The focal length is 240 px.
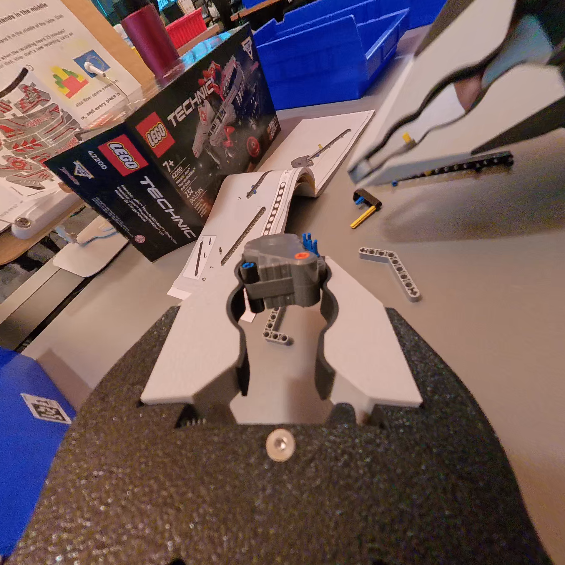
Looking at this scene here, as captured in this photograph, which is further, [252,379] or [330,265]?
[252,379]

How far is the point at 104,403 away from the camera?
0.061 meters

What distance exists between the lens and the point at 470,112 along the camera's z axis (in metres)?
0.129

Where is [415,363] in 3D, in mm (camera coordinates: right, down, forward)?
(41, 25, 72)

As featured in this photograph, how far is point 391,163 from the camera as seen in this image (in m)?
0.149

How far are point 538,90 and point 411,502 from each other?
18.6 centimetres

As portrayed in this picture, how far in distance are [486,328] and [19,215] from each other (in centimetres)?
43.1

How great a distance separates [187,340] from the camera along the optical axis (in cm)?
7.9

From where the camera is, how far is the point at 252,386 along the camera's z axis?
0.596ft

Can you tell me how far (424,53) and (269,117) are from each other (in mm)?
321

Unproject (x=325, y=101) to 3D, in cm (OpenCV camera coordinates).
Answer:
(7.8, -32.8, 42.8)

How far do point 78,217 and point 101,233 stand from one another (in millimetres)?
141

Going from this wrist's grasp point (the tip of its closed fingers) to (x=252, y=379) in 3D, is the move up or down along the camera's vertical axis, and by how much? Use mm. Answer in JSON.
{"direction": "down", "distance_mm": 90}

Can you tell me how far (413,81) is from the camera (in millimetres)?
134

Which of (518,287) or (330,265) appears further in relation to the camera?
(518,287)

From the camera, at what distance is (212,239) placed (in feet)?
0.925

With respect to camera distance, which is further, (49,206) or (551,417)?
(49,206)

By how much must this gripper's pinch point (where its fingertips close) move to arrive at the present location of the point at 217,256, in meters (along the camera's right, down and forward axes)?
(-0.073, -0.015, 0.114)

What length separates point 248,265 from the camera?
109mm

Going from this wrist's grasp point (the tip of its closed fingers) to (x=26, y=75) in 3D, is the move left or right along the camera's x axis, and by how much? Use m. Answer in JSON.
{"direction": "left", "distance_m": 0.271}

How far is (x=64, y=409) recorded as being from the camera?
21.0 cm

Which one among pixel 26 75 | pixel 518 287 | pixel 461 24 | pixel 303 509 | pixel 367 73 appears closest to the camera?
pixel 303 509

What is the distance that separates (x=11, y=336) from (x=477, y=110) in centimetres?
54.9

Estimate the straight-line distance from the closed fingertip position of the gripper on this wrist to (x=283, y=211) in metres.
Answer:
0.102

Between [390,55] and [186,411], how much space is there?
0.621 meters

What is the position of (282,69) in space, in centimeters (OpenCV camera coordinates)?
(0.1, -37.4, 41.6)

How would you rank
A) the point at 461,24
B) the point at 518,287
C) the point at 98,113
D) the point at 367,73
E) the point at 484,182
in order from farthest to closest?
the point at 367,73 → the point at 98,113 → the point at 484,182 → the point at 518,287 → the point at 461,24
